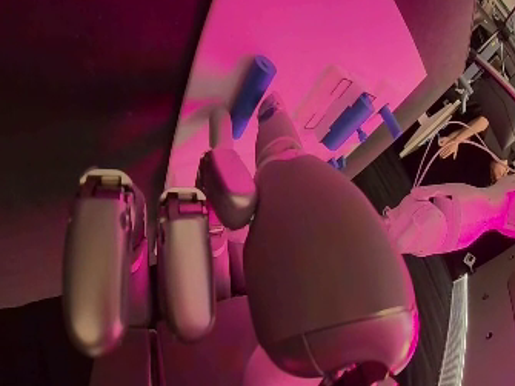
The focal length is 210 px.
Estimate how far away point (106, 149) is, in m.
0.110
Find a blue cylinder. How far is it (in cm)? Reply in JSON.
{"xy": [360, 111], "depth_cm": 18.1}
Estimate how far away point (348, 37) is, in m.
0.137
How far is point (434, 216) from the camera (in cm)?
30.1
